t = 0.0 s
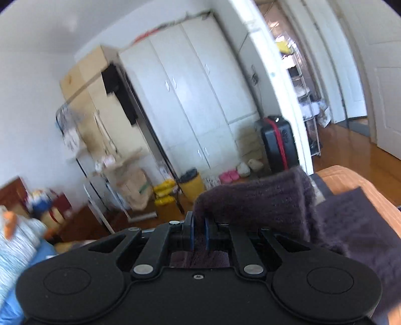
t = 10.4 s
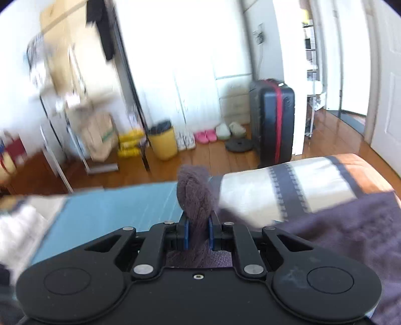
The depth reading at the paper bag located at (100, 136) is 1.42 m.
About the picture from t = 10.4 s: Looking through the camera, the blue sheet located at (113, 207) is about 0.47 m away.
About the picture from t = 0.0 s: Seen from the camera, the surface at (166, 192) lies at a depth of 2.02 m.
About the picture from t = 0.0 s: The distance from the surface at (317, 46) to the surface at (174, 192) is 2.66 m.
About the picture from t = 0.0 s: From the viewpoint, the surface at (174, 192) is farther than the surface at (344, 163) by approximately 0.74 m.
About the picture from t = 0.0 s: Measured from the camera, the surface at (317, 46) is 1.64 m away.
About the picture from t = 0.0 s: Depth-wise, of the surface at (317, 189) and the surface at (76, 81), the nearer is the surface at (317, 189).
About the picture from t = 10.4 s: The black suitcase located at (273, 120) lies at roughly 0.95 m from the camera.
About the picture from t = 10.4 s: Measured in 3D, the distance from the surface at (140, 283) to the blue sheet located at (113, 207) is 0.47 m.
